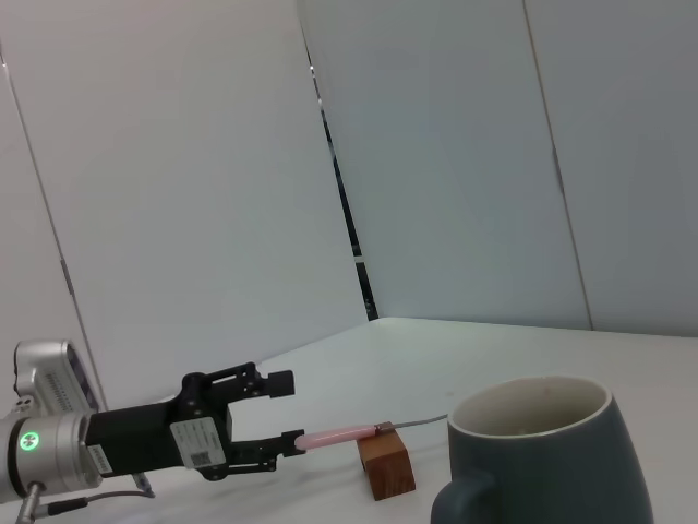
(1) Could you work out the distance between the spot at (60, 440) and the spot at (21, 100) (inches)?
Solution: 21.5 in
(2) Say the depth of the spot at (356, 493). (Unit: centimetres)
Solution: 47.3 cm from the camera.
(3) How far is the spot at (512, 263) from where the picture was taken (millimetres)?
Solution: Its depth is about 824 mm.
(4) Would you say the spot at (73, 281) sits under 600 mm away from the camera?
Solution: nope
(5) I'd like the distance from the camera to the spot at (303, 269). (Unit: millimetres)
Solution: Maybe 1044 mm.
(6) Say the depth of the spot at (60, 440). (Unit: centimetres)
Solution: The camera is 46.1 cm from the spot at (60, 440).
